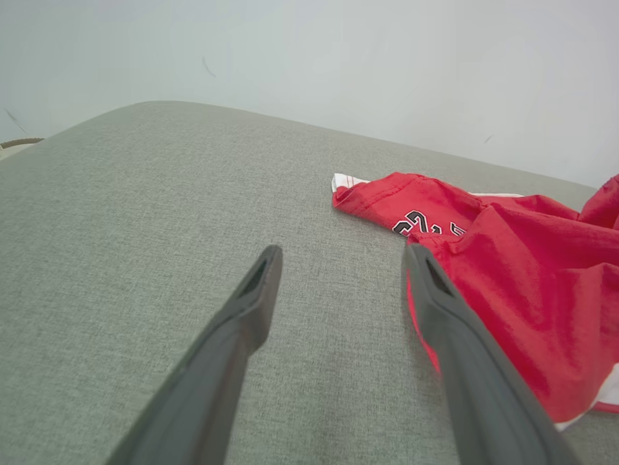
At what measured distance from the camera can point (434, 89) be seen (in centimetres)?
54.1

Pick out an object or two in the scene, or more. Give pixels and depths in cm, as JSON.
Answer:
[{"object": "garment", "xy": [572, 270], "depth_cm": 19.2}]

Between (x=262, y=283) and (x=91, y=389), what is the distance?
124 mm

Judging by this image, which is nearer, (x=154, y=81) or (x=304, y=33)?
(x=304, y=33)

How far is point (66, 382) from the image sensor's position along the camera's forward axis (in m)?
0.154

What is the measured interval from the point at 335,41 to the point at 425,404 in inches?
21.81

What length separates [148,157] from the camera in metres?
0.299

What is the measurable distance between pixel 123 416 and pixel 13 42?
79.7cm

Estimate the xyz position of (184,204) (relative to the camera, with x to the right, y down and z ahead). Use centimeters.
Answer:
(-9.6, -2.1, 24.6)

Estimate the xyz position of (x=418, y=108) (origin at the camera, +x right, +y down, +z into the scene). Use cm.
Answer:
(20.1, -23.2, 56.2)

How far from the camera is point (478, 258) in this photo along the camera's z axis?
0.676ft

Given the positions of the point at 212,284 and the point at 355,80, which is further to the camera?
the point at 355,80

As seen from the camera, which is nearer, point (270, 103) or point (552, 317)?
point (552, 317)

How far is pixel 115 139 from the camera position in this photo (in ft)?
1.080

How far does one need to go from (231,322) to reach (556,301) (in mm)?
203

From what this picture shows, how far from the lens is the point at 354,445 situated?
14.4 centimetres

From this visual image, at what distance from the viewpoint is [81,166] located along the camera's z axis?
28.1cm

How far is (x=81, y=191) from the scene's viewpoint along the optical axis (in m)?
0.250
